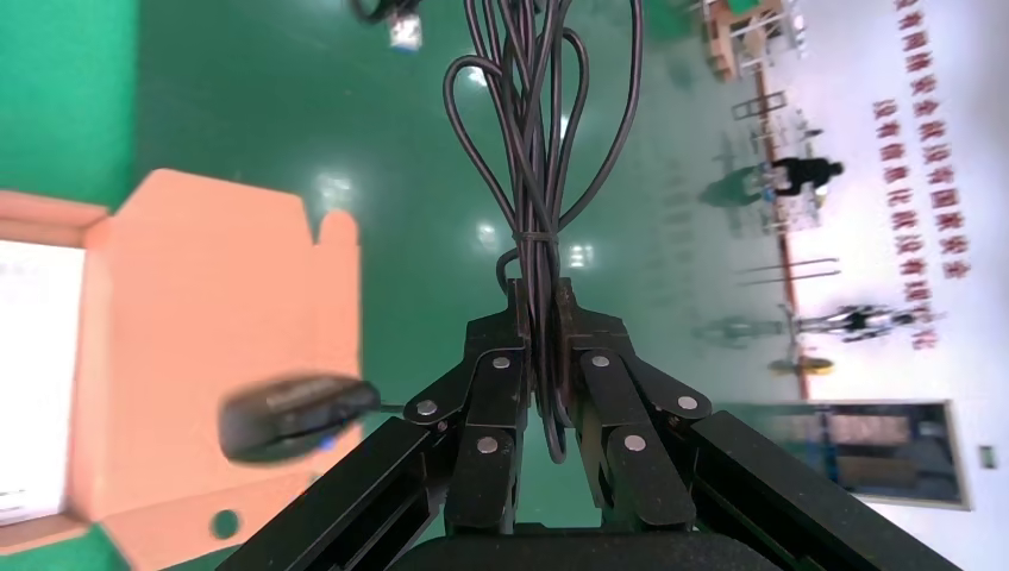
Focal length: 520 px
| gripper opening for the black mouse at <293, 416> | 81 mm |
